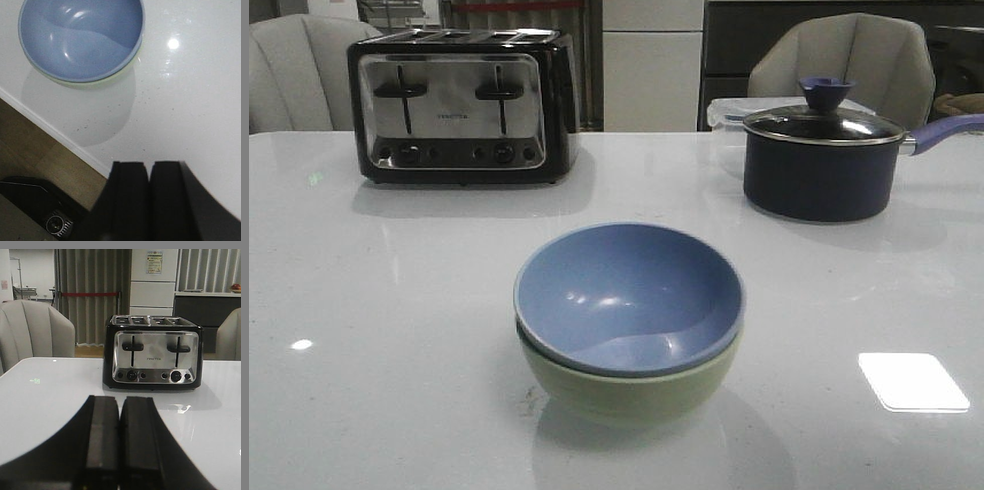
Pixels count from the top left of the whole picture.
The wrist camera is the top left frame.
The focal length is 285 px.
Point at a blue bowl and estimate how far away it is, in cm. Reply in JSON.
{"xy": [81, 24], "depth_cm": 35.6}
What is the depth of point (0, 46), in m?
0.368
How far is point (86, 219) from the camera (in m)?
0.080
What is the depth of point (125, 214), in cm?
8.2
